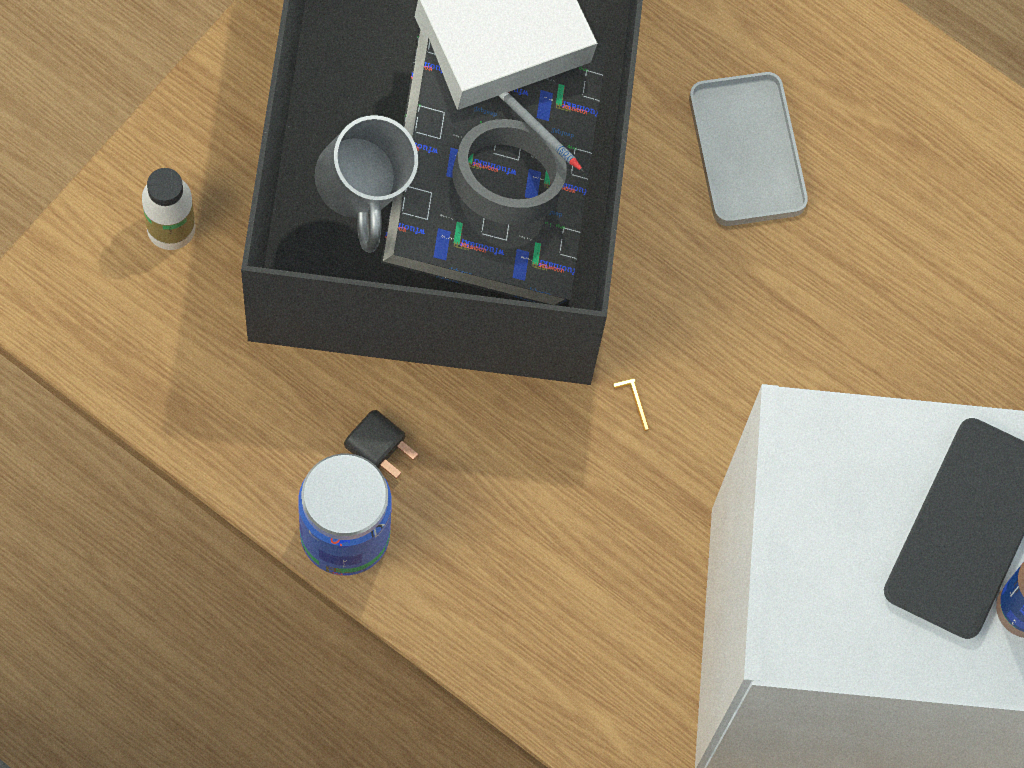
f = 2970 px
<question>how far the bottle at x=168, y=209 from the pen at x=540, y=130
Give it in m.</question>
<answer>0.32</answer>
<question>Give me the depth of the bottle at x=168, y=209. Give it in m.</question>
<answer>2.53</answer>
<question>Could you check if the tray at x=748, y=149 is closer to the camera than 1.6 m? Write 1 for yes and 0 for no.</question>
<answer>0</answer>
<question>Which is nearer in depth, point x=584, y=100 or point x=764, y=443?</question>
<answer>point x=764, y=443</answer>
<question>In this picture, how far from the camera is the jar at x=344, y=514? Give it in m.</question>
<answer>2.41</answer>
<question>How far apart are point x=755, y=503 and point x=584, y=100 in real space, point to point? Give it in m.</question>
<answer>0.51</answer>
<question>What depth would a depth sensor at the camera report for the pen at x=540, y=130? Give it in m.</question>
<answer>2.50</answer>
